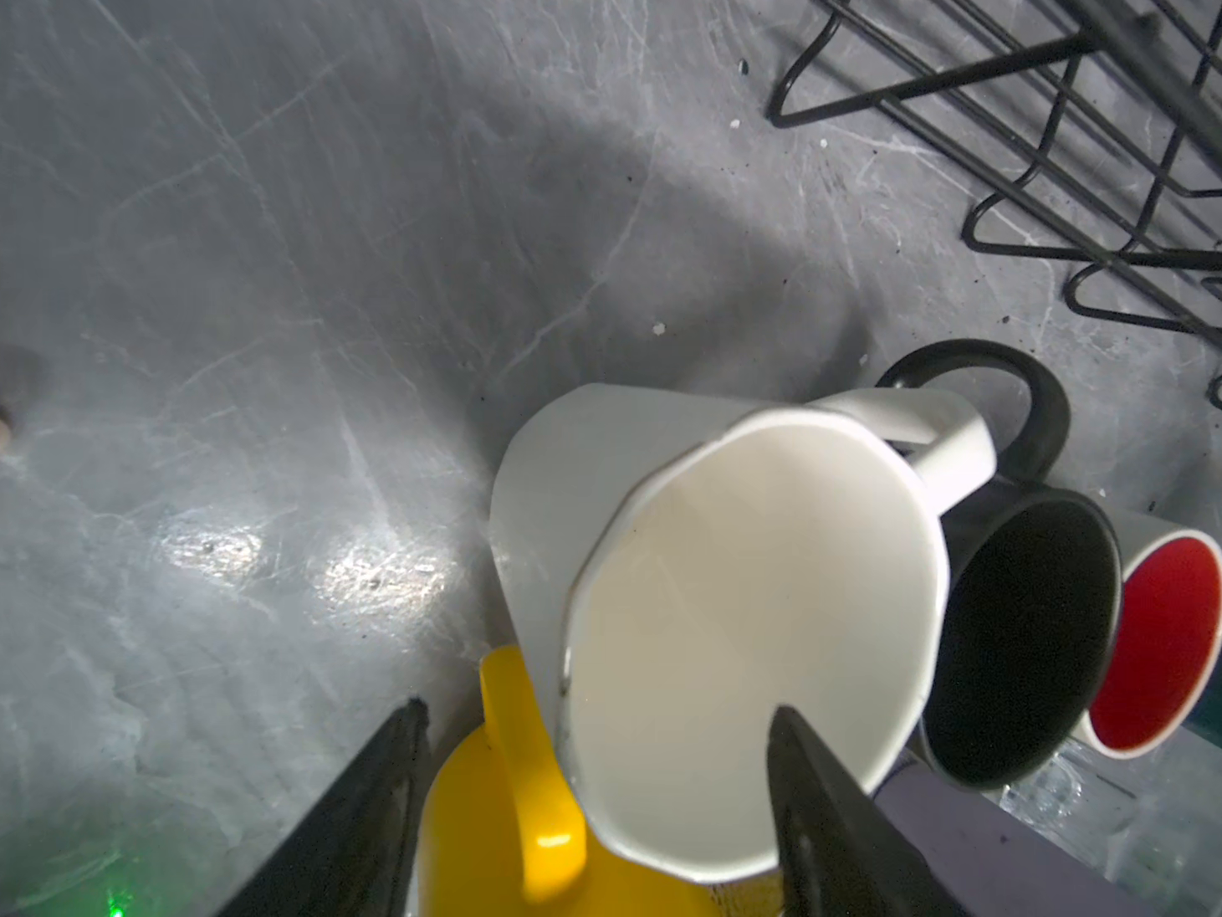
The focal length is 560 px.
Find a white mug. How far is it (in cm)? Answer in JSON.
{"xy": [1175, 566], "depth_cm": 22.0}
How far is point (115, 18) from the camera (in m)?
0.14
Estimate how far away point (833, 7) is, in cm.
19.8
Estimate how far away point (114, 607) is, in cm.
16.2
